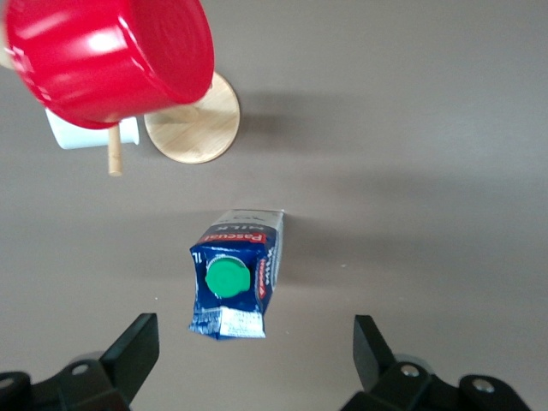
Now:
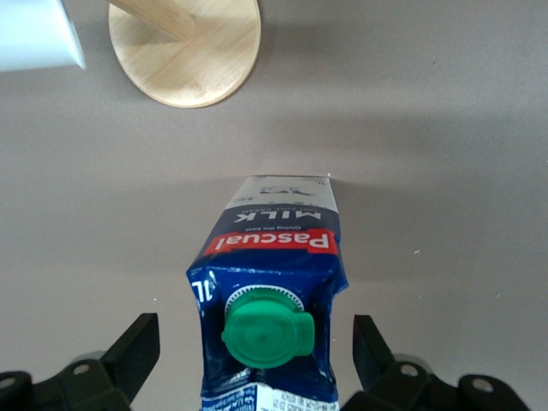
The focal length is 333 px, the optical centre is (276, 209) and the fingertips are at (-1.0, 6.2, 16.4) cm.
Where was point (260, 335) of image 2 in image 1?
[223, 279]
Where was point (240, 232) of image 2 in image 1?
[217, 234]
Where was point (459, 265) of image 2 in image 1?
[373, 276]
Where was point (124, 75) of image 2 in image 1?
[150, 141]
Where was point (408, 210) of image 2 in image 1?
[336, 236]
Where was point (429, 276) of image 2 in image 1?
[353, 283]
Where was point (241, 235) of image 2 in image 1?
[218, 235]
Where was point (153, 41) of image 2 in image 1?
[171, 122]
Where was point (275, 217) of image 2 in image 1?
[238, 228]
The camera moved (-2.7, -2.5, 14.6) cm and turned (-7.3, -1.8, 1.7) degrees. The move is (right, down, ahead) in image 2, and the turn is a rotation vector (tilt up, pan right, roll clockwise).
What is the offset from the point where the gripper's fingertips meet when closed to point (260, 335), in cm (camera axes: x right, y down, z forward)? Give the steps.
Match in image 1: (223, 279)
Lens distortion: small
Without the rotation = (223, 279) rotated by (7.3, 1.8, -1.7) degrees = (236, 237)
Disparity in y = 237 − 335 = -98 px
Pixels from centre = 237 − 209 = 28 px
Depth = (focal length × move down − pixels from centre × move ahead) ÷ disparity = (333 × (-2.5) − 28 × 14.6) ÷ (-98) = (-832.5 − 408.8) ÷ (-98) = -1241.3 ÷ (-98) = 12.7 cm
Right of the camera = (x − centre x) × depth ÷ focal length = (260 − 276) × 12.7 ÷ 333 = -0.6 cm
Down from the camera = (y − centre y) × depth ÷ focal length = (335 − 209) × 12.7 ÷ 333 = 4.8 cm
Offset = (right, down, depth) − fingertips = (-0.6, 4.8, 12.7) − (-1.0, 6.2, 16.4) = (0.4, -1.4, -3.7) cm
Would closing now pinch that exact spot? maybe
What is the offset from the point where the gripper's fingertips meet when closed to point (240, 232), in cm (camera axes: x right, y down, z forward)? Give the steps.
Match in image 1: (217, 234)
Lens distortion: small
Without the rotation = (217, 234) rotated by (7.3, 1.8, -1.7) degrees = (228, 193)
Disparity in y = 193 − 232 = -39 px
Pixels from centre = 193 − 209 = -16 px
Depth = (focal length × move down − pixels from centre × move ahead) ÷ disparity = (333 × (-2.5) − (-16) × 14.6) ÷ (-39) = (-832.5 − (-233.6)) ÷ (-39) = -598.9 ÷ (-39) = 15.4 cm
Right of the camera = (x − centre x) × depth ÷ focal length = (240 − 276) × 15.4 ÷ 333 = -1.7 cm
Down from the camera = (y − centre y) × depth ÷ focal length = (232 − 209) × 15.4 ÷ 333 = 1.1 cm
Offset = (right, down, depth) − fingertips = (-1.7, 1.1, 15.4) − (-1.0, 6.2, 16.4) = (-0.7, -5.1, -1.0) cm
Would closing now pinch that exact spot? no
